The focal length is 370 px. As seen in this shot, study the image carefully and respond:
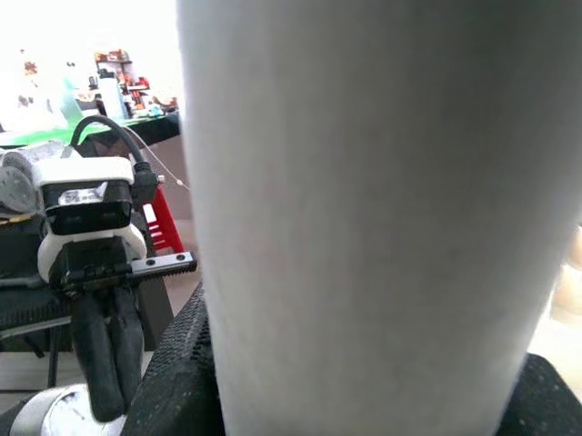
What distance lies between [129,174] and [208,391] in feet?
0.585

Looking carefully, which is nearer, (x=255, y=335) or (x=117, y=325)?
(x=255, y=335)

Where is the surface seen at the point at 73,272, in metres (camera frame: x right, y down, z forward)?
(-0.126, 0.034, 0.211)

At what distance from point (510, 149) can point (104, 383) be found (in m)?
0.218

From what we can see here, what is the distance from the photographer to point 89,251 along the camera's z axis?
221 mm

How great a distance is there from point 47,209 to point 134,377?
0.336 feet

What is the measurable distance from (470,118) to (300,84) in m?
0.018

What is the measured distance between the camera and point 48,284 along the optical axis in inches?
8.89

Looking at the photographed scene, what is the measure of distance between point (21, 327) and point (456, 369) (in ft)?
0.802

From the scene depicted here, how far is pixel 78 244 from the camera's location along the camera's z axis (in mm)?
219

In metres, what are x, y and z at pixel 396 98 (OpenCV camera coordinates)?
(0.011, -0.012, 0.038)

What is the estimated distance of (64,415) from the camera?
357mm

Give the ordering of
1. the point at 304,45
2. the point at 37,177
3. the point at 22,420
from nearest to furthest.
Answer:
the point at 304,45 → the point at 37,177 → the point at 22,420

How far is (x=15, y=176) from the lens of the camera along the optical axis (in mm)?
271

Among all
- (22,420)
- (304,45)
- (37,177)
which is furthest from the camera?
(22,420)

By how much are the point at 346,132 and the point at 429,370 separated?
0.037m

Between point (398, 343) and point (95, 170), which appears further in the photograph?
point (95, 170)

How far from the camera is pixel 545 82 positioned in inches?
1.50

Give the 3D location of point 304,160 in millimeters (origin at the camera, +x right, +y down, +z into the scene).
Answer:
(1, -6, 43)

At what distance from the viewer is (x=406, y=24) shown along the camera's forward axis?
1.40 inches

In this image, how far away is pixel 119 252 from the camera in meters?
0.231

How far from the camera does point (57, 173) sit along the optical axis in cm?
19.2
